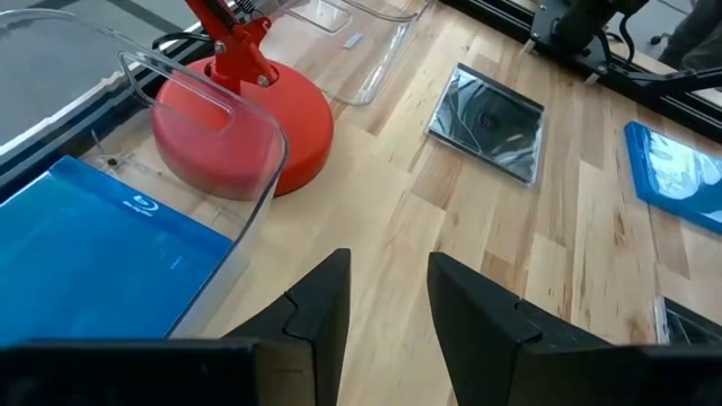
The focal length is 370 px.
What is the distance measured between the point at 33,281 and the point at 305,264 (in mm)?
162

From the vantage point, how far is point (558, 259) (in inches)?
13.66

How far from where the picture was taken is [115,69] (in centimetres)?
30.9

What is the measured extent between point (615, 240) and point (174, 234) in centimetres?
41.7

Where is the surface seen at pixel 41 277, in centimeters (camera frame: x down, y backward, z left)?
(4.2, -21.1, 18.8)

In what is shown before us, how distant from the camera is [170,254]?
239 mm

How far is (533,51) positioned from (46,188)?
2.029 feet

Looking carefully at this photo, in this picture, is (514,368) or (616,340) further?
(616,340)

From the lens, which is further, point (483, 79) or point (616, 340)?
point (483, 79)

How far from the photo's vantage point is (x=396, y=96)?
41.6 cm

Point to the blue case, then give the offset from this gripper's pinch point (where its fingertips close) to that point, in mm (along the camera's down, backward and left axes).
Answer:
(97, 254), offset (11, -116, 176)

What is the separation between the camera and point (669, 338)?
323 mm

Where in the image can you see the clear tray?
(254, 147)

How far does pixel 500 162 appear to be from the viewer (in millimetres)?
396

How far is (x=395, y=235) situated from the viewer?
1.026 feet

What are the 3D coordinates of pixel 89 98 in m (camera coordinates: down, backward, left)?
(-0.085, -0.285, 0.216)

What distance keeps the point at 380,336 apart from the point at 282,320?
0.698 feet

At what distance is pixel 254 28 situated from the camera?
265 mm
